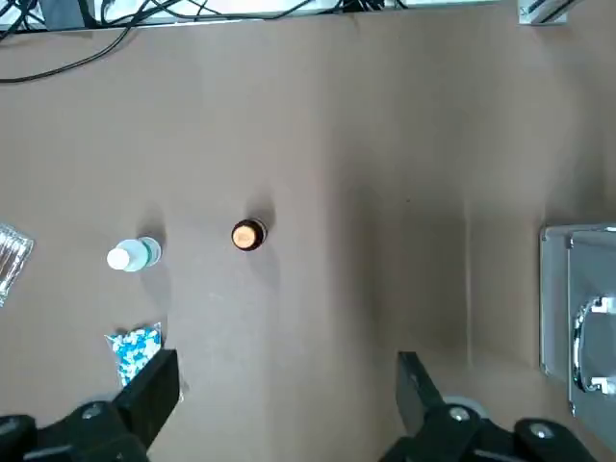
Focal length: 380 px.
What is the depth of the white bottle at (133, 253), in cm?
54.1
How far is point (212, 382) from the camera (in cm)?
60.8
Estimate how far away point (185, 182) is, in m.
0.591
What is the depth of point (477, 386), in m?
0.620
